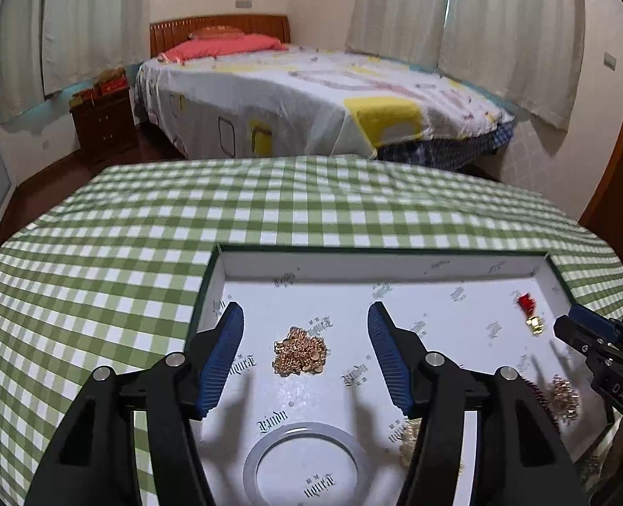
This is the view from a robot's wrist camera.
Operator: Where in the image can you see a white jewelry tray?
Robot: (392, 262)
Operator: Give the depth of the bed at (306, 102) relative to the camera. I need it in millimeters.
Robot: 415
